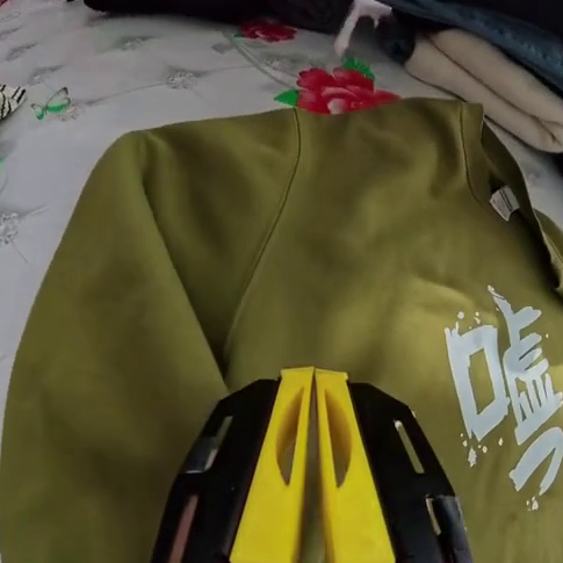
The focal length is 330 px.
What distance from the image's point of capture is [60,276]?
185 millimetres

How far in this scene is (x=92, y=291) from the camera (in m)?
0.17

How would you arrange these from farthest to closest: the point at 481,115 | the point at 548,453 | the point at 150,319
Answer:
1. the point at 481,115
2. the point at 548,453
3. the point at 150,319

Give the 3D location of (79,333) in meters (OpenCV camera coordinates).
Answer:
(-0.116, 0.023, 0.168)

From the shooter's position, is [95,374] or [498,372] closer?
[95,374]

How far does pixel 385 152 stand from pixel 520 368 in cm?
22.1

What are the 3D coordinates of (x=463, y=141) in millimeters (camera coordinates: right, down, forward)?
(164, -143, 272)

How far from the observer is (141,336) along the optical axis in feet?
0.51

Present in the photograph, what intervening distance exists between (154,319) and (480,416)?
0.784 ft

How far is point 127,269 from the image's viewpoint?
169mm

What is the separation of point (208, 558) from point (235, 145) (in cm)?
25.2

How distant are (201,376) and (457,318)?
0.650 ft

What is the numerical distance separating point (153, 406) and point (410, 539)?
13.1cm

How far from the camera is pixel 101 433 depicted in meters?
0.15

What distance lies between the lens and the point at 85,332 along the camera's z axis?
0.548 feet

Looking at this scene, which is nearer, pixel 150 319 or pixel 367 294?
pixel 150 319

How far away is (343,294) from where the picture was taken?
212mm

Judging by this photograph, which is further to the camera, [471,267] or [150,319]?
[471,267]

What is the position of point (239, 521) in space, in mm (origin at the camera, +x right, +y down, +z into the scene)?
(-11, 52, 59)

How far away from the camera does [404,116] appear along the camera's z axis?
0.902 feet

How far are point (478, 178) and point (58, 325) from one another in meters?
0.36

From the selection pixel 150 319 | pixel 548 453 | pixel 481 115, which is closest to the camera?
pixel 150 319

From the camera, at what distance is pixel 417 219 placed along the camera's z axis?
0.829ft
